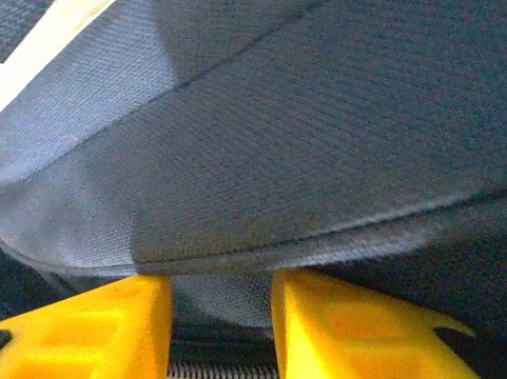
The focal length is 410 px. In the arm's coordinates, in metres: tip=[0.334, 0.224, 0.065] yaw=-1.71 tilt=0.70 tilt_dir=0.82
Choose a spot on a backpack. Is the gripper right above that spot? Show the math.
Backpack: at (324, 88)
Spot straight below the gripper: (224, 286)
Error right in the picture ≈ 0.029 m
Error up in the picture ≈ 0.043 m
Picture right, in the arm's axes = (cos(yaw), sin(yaw)) = (cos(-1.71), sin(-1.71)) = (-0.139, -0.990)
Picture up, in the arm's axes = (-sin(yaw), cos(yaw)) = (0.990, -0.139)
Move = error right × picture right + error up × picture up = 0.029 × (-0.139, -0.990) + 0.043 × (0.990, -0.139) = (0.039, -0.035) m
Goal = tip + move = (0.334, 0.224) + (0.039, -0.035) = (0.373, 0.189) m
Length of the move = √(0.039² + (-0.035)²) = 0.052 m
Lined up (within 0.02 m)? 0.052 ≥ 0.02, so no
